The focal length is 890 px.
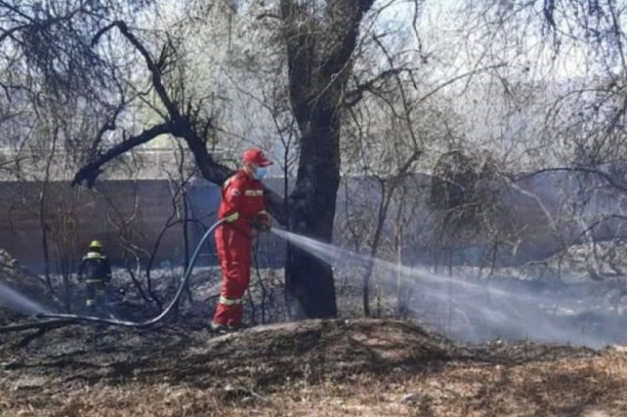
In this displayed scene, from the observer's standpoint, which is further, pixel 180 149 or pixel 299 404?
pixel 180 149

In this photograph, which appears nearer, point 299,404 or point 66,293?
point 299,404

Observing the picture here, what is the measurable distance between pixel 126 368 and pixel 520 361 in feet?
9.27

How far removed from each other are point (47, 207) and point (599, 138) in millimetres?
9668

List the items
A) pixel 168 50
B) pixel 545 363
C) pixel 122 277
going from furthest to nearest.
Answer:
pixel 122 277, pixel 168 50, pixel 545 363

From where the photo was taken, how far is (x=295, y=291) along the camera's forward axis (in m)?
10.7

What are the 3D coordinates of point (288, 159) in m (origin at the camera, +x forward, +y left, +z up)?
(12.51, 0.35, 0.69)

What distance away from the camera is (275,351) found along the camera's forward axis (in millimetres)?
6451

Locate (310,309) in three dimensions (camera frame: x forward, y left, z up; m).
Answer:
(10.63, 0.04, -1.21)

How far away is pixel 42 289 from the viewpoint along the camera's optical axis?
15.2 meters

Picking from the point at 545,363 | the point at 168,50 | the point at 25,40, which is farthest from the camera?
the point at 168,50

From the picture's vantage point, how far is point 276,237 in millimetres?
14424

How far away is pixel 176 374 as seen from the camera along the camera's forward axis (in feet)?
19.6

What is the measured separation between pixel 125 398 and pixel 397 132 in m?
5.99

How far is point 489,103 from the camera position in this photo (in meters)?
9.81

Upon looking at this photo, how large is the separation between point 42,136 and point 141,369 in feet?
22.2

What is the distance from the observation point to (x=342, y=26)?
891cm

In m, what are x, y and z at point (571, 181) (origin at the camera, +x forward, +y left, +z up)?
(11.80, -3.46, 0.37)

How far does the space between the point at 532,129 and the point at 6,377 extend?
275 inches

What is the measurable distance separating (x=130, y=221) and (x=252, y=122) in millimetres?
2744

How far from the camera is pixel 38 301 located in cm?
1463

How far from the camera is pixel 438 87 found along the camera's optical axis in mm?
9265

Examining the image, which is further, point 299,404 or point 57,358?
point 57,358
